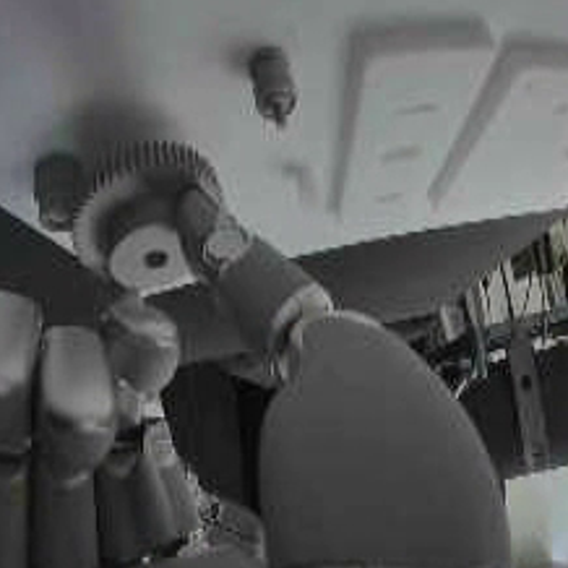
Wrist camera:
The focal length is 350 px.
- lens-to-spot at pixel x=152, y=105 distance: 11.4 cm.
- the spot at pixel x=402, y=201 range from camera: 21.4 cm.
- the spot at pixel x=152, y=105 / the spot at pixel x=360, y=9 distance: 7.3 cm.
